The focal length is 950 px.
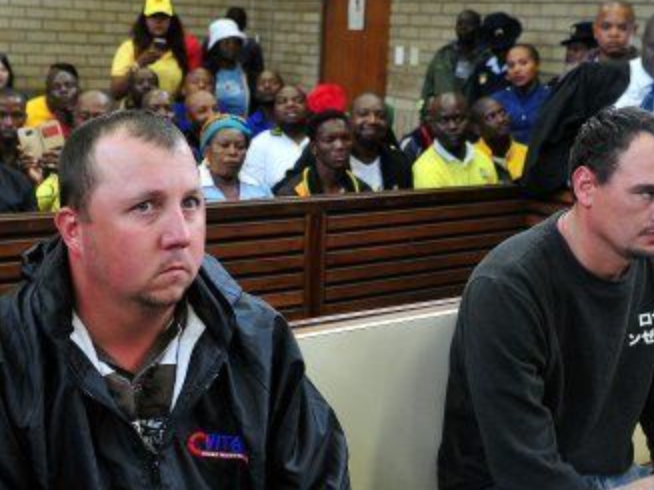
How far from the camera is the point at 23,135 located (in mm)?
5023

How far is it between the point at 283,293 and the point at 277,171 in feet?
4.95

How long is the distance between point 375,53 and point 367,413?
7491 mm

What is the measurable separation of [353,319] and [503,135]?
325 centimetres

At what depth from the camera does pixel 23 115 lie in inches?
206

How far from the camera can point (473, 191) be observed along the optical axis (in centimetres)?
432

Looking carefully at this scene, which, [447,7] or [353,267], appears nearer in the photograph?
[353,267]

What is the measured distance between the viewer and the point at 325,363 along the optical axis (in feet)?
6.95

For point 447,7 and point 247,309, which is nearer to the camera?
point 247,309

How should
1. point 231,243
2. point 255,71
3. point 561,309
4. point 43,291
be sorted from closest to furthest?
point 43,291 → point 561,309 → point 231,243 → point 255,71

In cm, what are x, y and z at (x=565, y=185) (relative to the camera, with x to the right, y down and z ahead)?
(111, -28, 436)

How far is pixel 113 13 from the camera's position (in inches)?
375

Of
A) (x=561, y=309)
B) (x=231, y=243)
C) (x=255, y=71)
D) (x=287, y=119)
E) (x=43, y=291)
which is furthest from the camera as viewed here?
(x=255, y=71)

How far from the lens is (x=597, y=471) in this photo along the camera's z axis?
83.7 inches

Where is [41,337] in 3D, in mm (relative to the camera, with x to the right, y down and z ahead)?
(-429, 138, 1451)

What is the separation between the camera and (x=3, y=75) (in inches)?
268

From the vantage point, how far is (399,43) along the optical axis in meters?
8.90

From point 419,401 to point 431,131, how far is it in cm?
297

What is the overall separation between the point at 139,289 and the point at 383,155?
333 cm

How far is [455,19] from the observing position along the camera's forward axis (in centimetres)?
824

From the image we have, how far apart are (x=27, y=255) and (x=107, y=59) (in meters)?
8.42

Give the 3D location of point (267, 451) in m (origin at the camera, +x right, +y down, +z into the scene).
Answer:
(-0.10, 0.35, 1.61)
